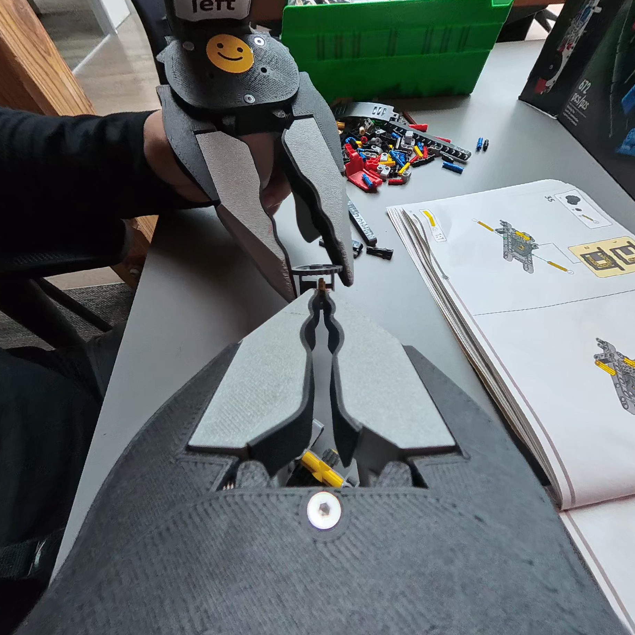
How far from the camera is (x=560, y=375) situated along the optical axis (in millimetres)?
177

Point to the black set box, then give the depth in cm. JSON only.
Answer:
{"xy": [601, 69], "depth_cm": 30.4}

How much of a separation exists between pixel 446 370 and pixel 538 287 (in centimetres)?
11.2

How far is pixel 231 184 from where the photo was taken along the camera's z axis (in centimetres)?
14.8

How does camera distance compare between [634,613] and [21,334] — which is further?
[21,334]

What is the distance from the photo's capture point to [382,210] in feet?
0.948

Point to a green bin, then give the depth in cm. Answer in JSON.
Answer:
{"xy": [393, 48], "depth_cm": 36.4}

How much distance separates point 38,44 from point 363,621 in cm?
102.2

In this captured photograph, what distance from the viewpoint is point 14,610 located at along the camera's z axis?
0.544ft

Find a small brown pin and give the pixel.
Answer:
(321, 283)

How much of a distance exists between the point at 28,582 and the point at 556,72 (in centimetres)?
69.5

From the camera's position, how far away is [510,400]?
16.8cm

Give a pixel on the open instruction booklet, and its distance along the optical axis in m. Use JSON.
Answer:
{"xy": [547, 310], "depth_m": 0.209}

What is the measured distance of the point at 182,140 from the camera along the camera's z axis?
147 millimetres

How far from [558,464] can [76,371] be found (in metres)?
0.432

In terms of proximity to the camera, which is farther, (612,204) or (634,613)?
(612,204)

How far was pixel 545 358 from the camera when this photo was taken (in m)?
0.185

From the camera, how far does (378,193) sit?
303mm

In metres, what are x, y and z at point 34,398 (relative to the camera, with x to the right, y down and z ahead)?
(-0.229, 0.065, 0.232)

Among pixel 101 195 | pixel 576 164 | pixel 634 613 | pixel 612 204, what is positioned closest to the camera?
pixel 634 613

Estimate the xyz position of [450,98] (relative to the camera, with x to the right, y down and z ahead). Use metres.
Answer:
(0.201, -0.329, 0.413)
